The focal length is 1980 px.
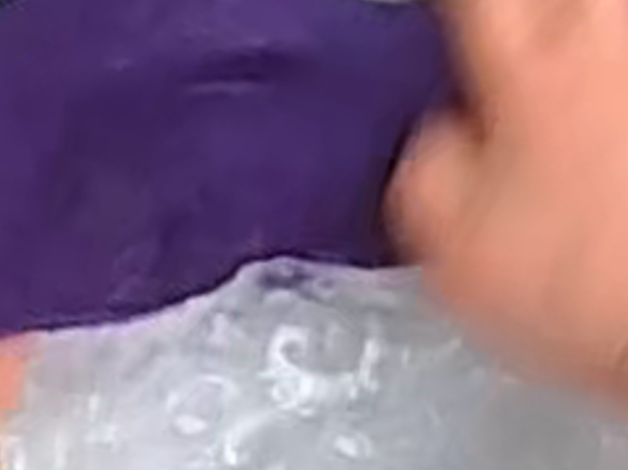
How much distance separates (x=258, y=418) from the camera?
531 mm

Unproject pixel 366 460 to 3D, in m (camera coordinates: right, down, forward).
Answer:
(0.014, 0.061, 0.534)

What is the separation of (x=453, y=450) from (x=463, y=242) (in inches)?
3.25

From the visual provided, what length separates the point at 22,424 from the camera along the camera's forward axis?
20.62 inches

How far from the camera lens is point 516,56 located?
0.489 meters

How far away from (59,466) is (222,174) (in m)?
0.089

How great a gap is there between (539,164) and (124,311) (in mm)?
125

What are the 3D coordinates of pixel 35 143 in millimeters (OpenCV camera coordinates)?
(-71, -23, 508)

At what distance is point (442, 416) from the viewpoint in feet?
1.748

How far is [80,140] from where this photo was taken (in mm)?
511

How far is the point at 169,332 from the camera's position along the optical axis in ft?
1.713

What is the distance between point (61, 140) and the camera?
50.9 centimetres

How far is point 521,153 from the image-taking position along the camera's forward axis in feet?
1.551

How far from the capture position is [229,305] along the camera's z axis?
1.711ft

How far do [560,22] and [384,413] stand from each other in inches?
4.65

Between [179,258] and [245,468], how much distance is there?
5.9 cm

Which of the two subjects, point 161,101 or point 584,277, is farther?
point 161,101

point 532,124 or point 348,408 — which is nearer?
point 532,124

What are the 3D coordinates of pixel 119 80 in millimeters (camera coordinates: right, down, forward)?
(-49, -39, 509)

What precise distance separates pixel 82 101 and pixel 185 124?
0.090ft
